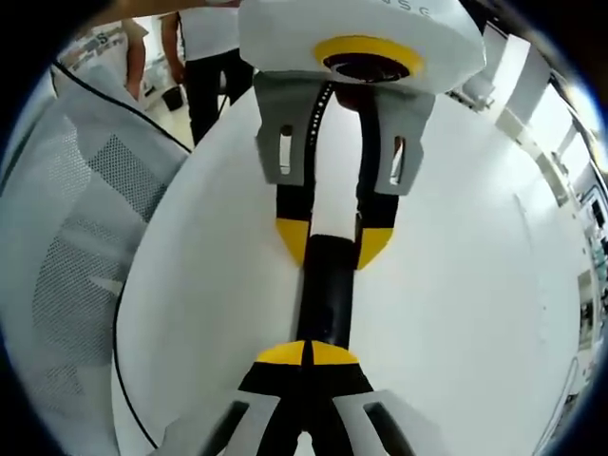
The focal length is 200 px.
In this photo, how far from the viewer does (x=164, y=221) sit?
0.177 m

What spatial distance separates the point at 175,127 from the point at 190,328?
211.7 cm

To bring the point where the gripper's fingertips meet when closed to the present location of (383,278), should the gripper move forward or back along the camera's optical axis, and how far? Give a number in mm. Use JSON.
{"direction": "forward", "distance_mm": 32}

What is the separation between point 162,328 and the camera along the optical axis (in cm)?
13.4

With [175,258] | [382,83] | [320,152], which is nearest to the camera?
[382,83]

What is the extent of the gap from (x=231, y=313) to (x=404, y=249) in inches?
6.32

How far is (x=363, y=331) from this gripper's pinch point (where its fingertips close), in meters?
0.039

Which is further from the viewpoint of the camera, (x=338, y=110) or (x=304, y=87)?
(x=338, y=110)

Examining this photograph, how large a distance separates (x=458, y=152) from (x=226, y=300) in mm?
408

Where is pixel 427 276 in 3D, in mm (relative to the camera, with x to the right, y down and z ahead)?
(113, 30, 160)

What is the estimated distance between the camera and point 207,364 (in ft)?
0.412

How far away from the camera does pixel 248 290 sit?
153mm

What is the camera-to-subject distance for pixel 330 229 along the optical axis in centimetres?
17.7

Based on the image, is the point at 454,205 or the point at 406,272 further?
the point at 454,205

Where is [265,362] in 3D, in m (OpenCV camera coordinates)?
(-0.018, 0.053, 0.078)

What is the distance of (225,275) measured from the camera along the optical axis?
15.7 cm

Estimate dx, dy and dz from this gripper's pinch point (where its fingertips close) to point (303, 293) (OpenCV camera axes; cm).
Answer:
(-1.2, -1.9, 1.8)

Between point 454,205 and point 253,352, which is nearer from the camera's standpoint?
point 253,352

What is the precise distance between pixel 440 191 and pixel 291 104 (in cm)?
21.6

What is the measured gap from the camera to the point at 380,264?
16.5cm

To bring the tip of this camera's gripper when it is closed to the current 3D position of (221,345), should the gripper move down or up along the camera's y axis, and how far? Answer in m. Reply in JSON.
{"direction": "down", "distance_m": 0.023}

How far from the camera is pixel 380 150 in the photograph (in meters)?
0.093

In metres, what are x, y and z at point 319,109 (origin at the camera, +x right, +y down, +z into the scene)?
(0.008, -0.070, 0.087)

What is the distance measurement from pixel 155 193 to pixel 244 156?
0.418 feet

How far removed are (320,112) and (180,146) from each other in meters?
0.246

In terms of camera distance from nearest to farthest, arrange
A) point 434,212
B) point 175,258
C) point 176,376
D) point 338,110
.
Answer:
point 176,376, point 175,258, point 434,212, point 338,110

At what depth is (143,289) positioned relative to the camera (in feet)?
0.480
